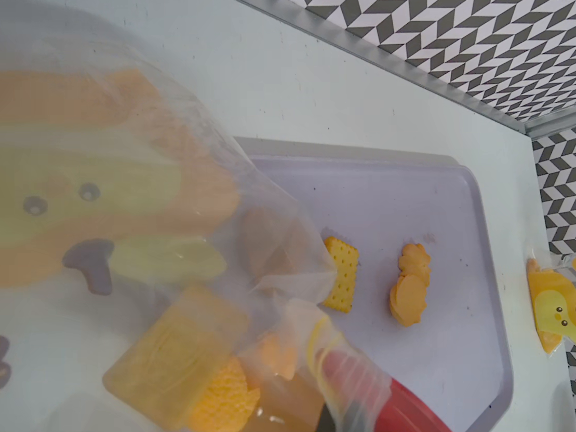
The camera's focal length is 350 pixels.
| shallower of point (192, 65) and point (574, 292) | point (192, 65) |
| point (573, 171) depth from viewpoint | 62.0 centimeters |
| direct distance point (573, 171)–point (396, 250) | 53.1 centimeters |
